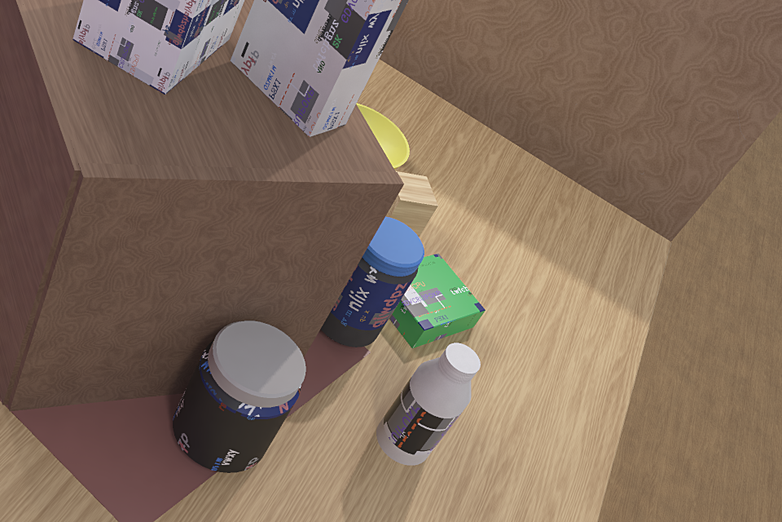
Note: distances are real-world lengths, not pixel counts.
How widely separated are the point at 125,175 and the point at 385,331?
0.396 meters

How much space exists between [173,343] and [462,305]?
32.3 cm

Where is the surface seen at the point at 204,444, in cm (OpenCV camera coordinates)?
(-13.4, 13.2, 75.6)

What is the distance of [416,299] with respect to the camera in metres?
0.971

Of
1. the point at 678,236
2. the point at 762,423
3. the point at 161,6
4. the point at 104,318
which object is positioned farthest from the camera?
the point at 678,236

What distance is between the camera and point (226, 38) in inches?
29.78

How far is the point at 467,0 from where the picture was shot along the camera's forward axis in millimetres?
1284

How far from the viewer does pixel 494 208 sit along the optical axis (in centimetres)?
118.2

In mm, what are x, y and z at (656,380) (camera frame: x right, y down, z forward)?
(659, 296, 2602)

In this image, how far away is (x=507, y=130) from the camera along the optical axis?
135.7 cm

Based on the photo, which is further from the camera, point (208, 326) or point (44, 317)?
point (208, 326)

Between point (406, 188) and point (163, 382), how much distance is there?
36.5cm

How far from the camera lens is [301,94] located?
2.342ft

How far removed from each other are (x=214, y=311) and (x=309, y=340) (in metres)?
0.106

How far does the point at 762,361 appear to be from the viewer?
286.1 centimetres

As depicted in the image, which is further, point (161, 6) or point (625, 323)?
point (625, 323)

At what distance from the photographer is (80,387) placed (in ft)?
2.477

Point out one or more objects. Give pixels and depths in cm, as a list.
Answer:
- bottle (428, 405): 81.6 cm
